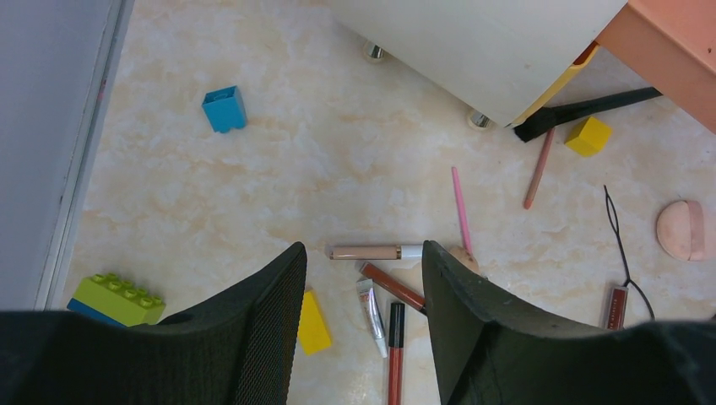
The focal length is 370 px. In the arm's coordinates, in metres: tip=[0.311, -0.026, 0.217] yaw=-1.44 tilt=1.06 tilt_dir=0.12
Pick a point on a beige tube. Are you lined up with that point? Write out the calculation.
Beige tube: at (372, 251)
Going straight down, the gripper lands at: (359, 263)
Error right in the image ≈ 0.011 m
Error up in the image ≈ 0.010 m
Image right, in the arm's axes = (cos(yaw), sin(yaw)) = (cos(-1.44), sin(-1.44)) = (0.130, -0.991)
Image up, in the arm's axes = (-sin(yaw), cos(yaw)) = (0.991, 0.130)
Move = error right × image right + error up × image up = 0.011 × (0.130, -0.991) + 0.010 × (0.991, 0.130) = (0.011, -0.010) m
Target = tip + move = (0.311, -0.026) + (0.011, -0.010) = (0.322, -0.036) m
Length of the move = √(0.011² + (-0.010)²) = 0.015 m
Lined up (within 0.02 m)? 0.015 < 0.02, so yes
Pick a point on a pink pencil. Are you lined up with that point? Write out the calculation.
Pink pencil: at (460, 207)
Going straight down, the gripper lands at: (359, 263)
Error right in the image ≈ 0.097 m
Error up in the image ≈ 0.054 m
Image right, in the arm's axes = (cos(yaw), sin(yaw)) = (cos(-1.44), sin(-1.44)) = (0.130, -0.991)
Image up, in the arm's axes = (-sin(yaw), cos(yaw)) = (0.991, 0.130)
Move = error right × image right + error up × image up = 0.097 × (0.130, -0.991) + 0.054 × (0.991, 0.130) = (0.066, -0.089) m
Target = tip + move = (0.311, -0.026) + (0.066, -0.089) = (0.377, -0.115) m
Length of the move = √(0.066² + (-0.089)²) = 0.111 m
Lined up (within 0.02 m)? 0.111 ≥ 0.02, so no
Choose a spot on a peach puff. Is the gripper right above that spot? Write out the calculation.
Peach puff: at (680, 230)
Going straight down, the gripper lands at: (359, 263)
Error right in the image ≈ 0.305 m
Error up in the image ≈ 0.032 m
Image right, in the arm's axes = (cos(yaw), sin(yaw)) = (cos(-1.44), sin(-1.44)) = (0.130, -0.991)
Image up, in the arm's axes = (-sin(yaw), cos(yaw)) = (0.991, 0.130)
Move = error right × image right + error up × image up = 0.305 × (0.130, -0.991) + 0.032 × (0.991, 0.130) = (0.071, -0.298) m
Target = tip + move = (0.311, -0.026) + (0.071, -0.298) = (0.382, -0.324) m
Length of the move = √(0.071² + (-0.298)²) = 0.306 m
Lined up (within 0.02 m)? 0.306 ≥ 0.02, so no
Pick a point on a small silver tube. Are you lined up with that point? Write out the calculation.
Small silver tube: at (371, 305)
Going straight down, the gripper lands at: (359, 263)
Error right in the image ≈ 0.010 m
Error up in the image ≈ -0.038 m
Image right, in the arm's axes = (cos(yaw), sin(yaw)) = (cos(-1.44), sin(-1.44)) = (0.130, -0.991)
Image up, in the arm's axes = (-sin(yaw), cos(yaw)) = (0.991, 0.130)
Move = error right × image right + error up × image up = 0.010 × (0.130, -0.991) + (-0.038) × (0.991, 0.130) = (-0.036, -0.015) m
Target = tip + move = (0.311, -0.026) + (-0.036, -0.015) = (0.275, -0.041) m
Length of the move = √((-0.036)² + (-0.015)²) = 0.039 m
Lined up (within 0.02 m)? 0.039 ≥ 0.02, so no
